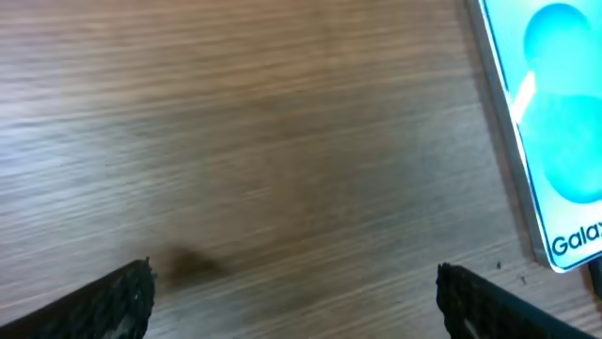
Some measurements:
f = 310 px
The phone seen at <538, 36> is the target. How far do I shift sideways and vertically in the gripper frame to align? right 10.8cm and up 6.7cm
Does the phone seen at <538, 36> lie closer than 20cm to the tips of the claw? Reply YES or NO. YES
